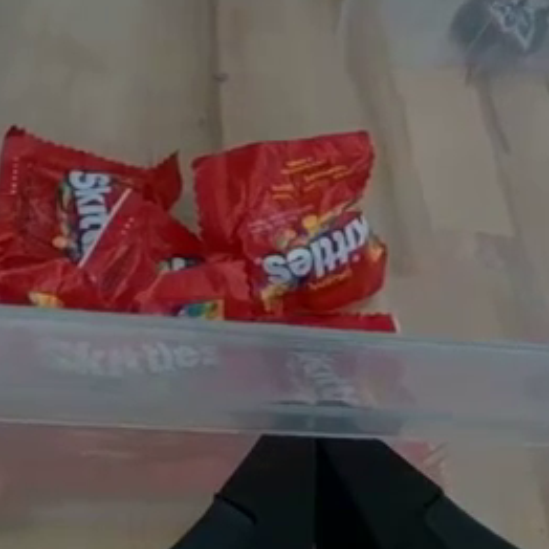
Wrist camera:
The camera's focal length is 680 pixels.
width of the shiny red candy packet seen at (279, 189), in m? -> 0.059 meters
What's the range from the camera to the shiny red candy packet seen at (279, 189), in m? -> 0.239 meters
